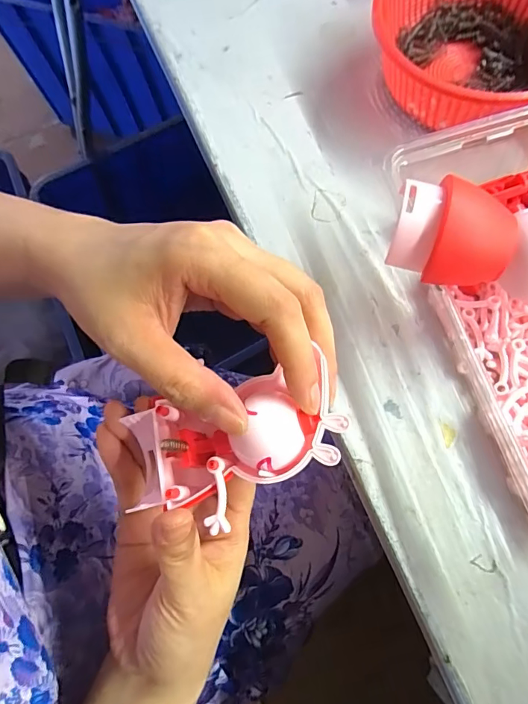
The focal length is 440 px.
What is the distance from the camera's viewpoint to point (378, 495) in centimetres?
21.7

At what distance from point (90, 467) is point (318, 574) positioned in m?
0.190

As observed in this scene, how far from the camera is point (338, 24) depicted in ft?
1.117

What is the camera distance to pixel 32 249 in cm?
21.6

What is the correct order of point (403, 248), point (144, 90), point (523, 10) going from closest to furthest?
point (403, 248)
point (523, 10)
point (144, 90)

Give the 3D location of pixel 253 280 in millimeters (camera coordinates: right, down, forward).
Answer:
(-3, -26, 171)

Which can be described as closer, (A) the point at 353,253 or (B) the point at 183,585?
(B) the point at 183,585

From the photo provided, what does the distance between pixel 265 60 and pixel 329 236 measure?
153mm

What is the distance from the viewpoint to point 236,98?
32.0 centimetres

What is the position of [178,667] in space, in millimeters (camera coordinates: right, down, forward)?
(-40, 155, 214)

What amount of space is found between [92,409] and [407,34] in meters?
0.383

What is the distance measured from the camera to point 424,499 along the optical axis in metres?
0.215

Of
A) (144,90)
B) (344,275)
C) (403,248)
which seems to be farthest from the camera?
(144,90)

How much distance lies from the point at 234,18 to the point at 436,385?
312 mm

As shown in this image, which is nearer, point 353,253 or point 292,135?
point 353,253

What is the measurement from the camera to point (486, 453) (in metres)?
0.218

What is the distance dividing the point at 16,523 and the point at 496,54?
43.7 centimetres

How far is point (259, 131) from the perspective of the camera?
1.002 feet

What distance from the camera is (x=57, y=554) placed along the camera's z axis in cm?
29.8

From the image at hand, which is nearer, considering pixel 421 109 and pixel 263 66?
pixel 421 109

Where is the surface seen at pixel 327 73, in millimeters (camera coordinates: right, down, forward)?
(47, -197, 325)

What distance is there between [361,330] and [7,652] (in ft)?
0.758

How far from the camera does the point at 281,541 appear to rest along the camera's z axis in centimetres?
29.2
